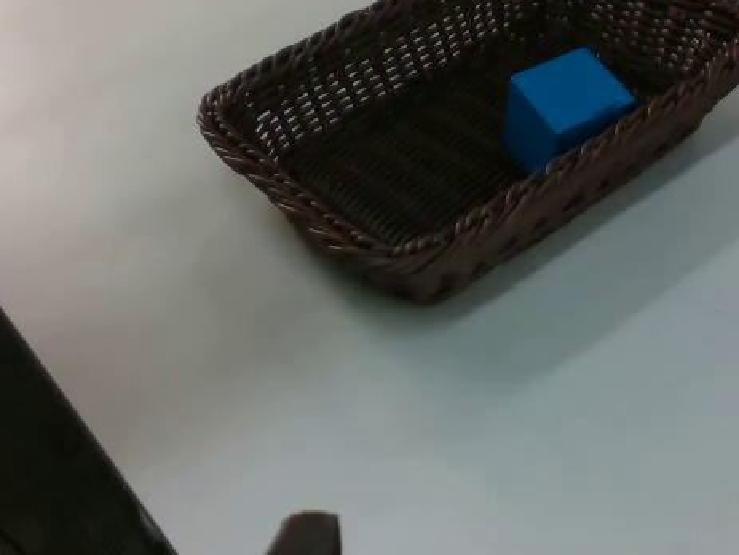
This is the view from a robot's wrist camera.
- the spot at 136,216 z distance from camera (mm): 575
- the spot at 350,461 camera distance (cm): 45.0
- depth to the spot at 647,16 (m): 0.606
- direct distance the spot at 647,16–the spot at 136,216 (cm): 33.3
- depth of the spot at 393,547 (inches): 16.5
